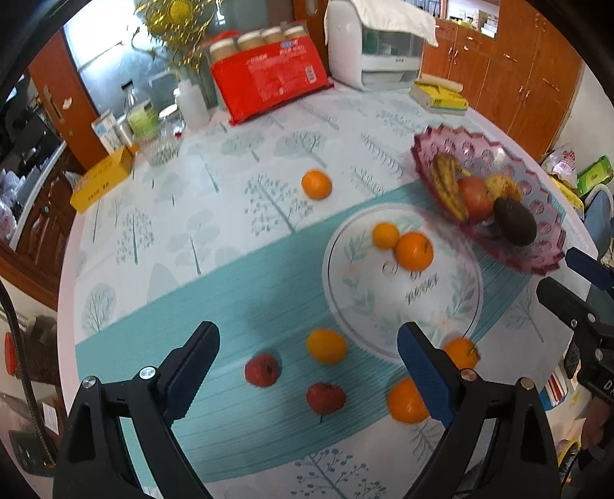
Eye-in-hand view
### the spot at (365, 450) vs the spot at (363, 196), which is further away
The spot at (363, 196)

### Need to know how much deeper the spot at (246, 88) is than the spot at (363, 324). Round it.
Approx. 15 cm

### Work out whether the spot at (129, 171) or the spot at (415, 207) is the more distant one.
The spot at (129, 171)

### How far is the spot at (383, 194) from me, looking through this camera? Round it.
Approx. 31 cm

